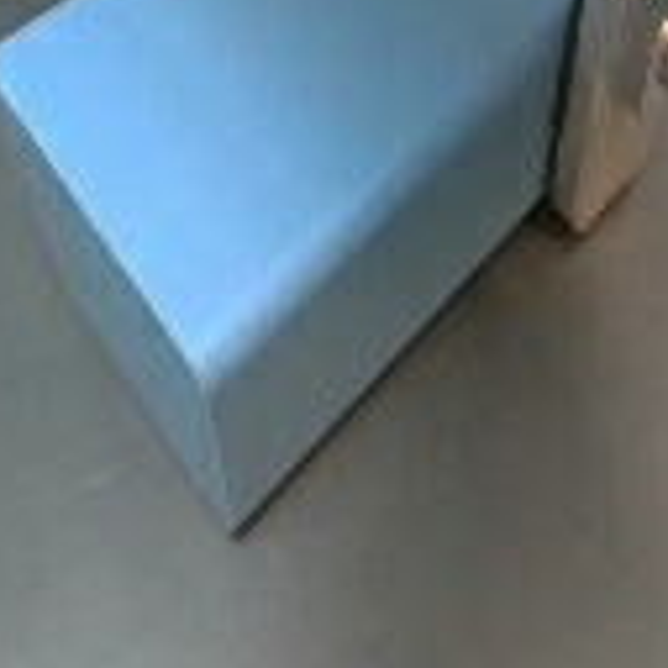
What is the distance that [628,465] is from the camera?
117mm

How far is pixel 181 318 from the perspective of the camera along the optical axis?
3.86 inches

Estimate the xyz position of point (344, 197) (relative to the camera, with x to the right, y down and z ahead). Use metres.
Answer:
(0.001, -0.013, 0.105)

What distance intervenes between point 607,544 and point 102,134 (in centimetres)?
7.9

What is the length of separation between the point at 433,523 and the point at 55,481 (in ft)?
0.168

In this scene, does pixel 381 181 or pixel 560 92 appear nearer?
pixel 381 181

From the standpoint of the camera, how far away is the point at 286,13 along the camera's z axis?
0.391 feet

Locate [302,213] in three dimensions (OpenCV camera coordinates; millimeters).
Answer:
(-4, -11, 104)

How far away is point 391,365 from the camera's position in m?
0.124

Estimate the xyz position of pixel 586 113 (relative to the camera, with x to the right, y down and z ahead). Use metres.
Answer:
(0.039, -0.025, 0.122)

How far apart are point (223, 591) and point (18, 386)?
0.125 feet

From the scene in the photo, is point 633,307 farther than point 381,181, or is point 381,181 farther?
point 633,307

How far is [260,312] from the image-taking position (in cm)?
10.0

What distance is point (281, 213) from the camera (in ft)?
0.341

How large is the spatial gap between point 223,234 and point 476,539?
4.6cm

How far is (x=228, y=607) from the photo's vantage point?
110mm

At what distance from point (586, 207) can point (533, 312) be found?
0.015 meters

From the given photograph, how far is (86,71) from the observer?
4.54 inches

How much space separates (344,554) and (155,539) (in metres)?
0.025

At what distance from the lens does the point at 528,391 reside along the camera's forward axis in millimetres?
122
